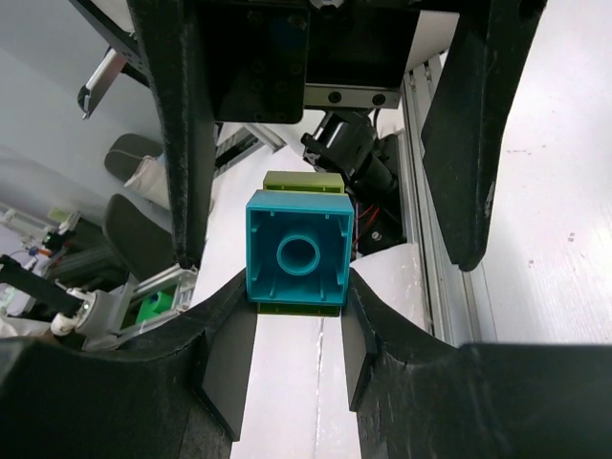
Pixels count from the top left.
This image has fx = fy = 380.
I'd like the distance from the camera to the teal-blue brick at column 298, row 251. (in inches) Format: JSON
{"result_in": 4.9}
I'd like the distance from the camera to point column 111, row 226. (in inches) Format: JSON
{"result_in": 67.8}
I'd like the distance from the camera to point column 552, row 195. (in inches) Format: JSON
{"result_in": 14.8}
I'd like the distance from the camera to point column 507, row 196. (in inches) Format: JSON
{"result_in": 16.2}
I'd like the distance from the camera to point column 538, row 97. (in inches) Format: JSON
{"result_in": 17.5}
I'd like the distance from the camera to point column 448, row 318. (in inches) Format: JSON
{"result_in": 15.5}
